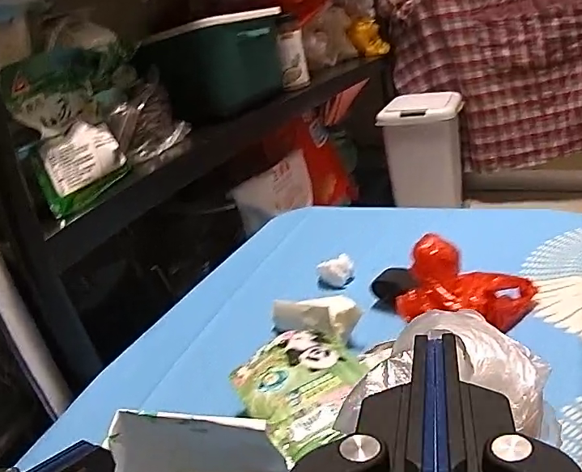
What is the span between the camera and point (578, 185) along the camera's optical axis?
1277 mm

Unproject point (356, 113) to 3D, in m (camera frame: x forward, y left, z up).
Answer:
(1.375, -0.178, 0.347)

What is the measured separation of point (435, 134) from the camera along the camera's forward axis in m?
1.148

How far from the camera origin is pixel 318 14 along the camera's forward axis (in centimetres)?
112.1

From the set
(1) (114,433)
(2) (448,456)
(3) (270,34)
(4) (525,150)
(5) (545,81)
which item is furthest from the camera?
(4) (525,150)

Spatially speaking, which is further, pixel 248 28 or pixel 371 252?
pixel 248 28

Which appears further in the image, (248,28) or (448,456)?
(248,28)

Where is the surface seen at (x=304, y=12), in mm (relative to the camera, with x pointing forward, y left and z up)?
(993, -8, 474)

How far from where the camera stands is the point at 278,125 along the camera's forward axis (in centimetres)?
84.7

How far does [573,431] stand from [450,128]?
97.7cm

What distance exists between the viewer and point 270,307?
554 millimetres

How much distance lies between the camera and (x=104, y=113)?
0.612 metres

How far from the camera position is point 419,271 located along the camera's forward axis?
0.394 m

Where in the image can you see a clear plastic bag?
(499, 372)

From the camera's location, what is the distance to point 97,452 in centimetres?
20.7

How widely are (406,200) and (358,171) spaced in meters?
0.231

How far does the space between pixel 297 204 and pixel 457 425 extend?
925 mm

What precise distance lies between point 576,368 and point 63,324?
490 mm
